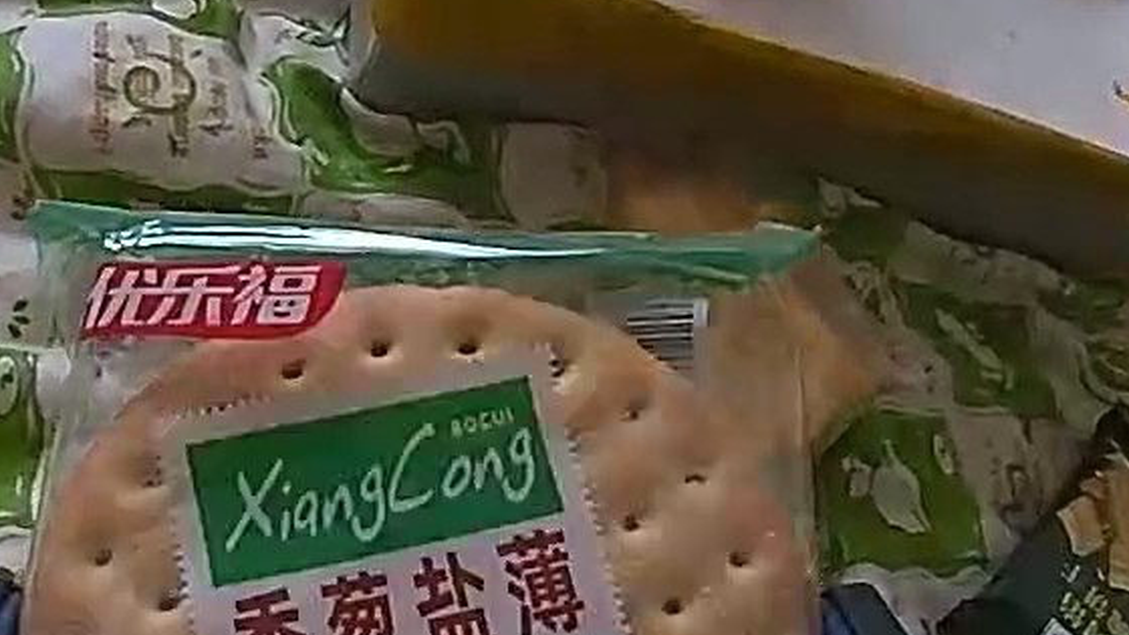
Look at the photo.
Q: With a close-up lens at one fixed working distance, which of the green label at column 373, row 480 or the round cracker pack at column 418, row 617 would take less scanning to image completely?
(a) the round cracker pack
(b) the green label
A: b
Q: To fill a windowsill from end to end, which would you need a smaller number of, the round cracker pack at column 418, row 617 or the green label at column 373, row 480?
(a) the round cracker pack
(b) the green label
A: a
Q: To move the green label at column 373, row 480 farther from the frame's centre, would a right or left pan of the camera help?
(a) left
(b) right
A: b
